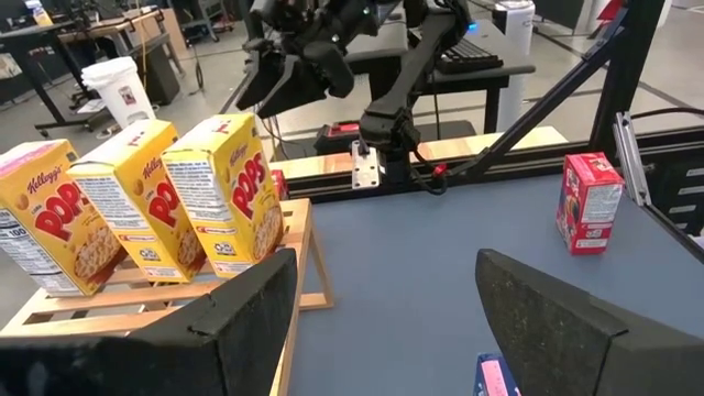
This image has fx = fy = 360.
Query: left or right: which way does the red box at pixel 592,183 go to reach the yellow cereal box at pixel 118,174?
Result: left
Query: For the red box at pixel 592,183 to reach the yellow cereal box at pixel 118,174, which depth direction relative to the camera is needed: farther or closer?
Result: closer
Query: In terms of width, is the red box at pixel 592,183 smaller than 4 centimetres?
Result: no
